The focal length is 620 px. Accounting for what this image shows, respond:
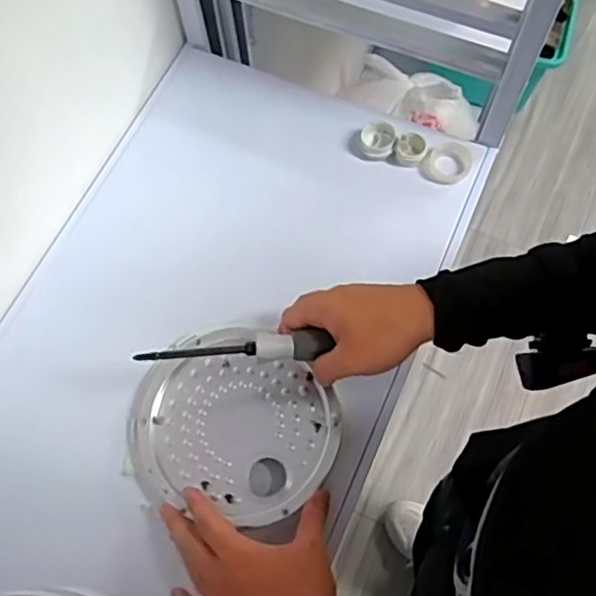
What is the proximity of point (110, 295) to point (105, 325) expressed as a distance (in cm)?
3.7

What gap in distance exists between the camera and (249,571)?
467mm

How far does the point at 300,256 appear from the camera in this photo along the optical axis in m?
0.753

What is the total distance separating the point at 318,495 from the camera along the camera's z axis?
535 mm

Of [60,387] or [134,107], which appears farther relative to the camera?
[134,107]

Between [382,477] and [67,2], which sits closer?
[67,2]

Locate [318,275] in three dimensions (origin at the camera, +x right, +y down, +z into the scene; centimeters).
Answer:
(2.5, -2.7, 75.7)

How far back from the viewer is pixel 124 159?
716 millimetres

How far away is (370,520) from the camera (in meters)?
1.432

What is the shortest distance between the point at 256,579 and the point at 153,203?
430 millimetres

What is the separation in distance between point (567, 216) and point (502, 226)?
0.645 ft

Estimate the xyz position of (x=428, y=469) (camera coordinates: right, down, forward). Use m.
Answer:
(0.310, 0.406, 1.468)

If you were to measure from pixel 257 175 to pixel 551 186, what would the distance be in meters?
1.382

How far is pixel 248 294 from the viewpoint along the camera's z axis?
28.65 inches

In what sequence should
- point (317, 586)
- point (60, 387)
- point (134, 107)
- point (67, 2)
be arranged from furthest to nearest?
point (134, 107) > point (67, 2) > point (60, 387) > point (317, 586)

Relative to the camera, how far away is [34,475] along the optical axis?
0.554m

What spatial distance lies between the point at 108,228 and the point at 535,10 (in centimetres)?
48.3

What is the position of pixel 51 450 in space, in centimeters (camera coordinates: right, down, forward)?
(-22.5, 13.9, 56.5)

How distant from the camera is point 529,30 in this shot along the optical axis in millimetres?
583

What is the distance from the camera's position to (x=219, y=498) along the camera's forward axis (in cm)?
55.2

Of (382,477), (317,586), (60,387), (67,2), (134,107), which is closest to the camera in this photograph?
(317,586)

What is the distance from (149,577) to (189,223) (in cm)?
37.8

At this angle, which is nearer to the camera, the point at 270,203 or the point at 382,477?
the point at 270,203
